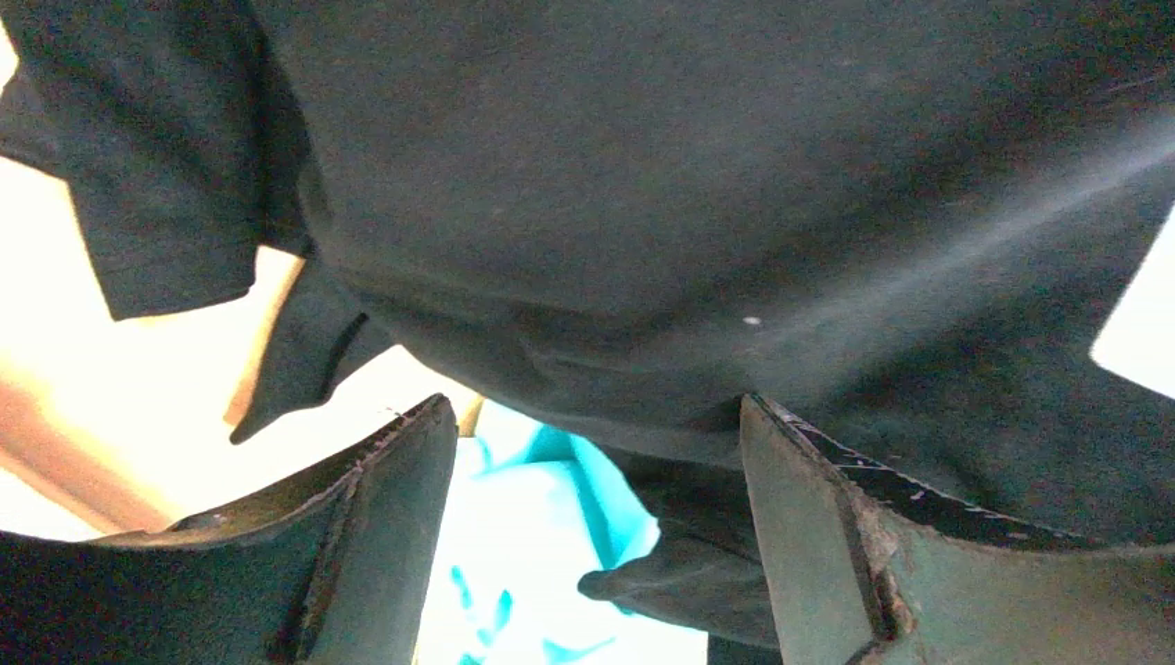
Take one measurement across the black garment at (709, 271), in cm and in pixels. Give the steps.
Actual size ≈ 23.4 cm
Opposite edges: (97, 271), (1132, 271)
Apparent size = 1132 − 97 = 1035 px
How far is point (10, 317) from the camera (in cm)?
16.0
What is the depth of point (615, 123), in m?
0.108
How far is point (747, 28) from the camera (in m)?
0.093
